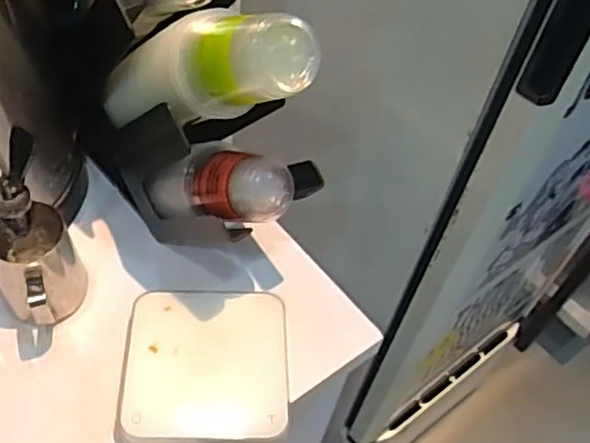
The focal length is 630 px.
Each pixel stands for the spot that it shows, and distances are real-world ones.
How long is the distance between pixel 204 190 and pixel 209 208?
25 mm

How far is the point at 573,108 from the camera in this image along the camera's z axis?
25.74 inches

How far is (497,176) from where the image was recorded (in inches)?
26.37

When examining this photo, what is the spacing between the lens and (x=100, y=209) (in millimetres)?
772

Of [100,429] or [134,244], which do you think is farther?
[134,244]

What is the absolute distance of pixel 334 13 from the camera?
2.552ft

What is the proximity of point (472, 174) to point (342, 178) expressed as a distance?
0.219 meters

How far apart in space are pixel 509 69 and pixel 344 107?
0.255m

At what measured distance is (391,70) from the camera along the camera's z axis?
74.8 centimetres

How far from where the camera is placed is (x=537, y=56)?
1.871 ft

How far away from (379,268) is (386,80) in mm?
275

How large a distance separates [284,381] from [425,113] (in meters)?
0.337

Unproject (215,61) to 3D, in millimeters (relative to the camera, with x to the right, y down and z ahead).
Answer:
(-62, -126, 494)

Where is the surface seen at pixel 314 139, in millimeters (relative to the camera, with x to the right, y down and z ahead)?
(26, -112, 873)

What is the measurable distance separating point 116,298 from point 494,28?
47.7 centimetres

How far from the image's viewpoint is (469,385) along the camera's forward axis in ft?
5.758

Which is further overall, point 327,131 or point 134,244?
point 327,131

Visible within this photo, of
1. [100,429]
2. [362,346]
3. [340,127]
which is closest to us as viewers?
[100,429]

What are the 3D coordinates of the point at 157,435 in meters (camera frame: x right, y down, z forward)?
(-0.126, 0.195, 0.577)

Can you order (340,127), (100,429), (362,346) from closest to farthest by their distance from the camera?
(100,429) < (362,346) < (340,127)

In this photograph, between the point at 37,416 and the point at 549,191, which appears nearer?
the point at 37,416

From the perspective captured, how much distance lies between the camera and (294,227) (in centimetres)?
96.2

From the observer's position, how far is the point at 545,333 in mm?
1849
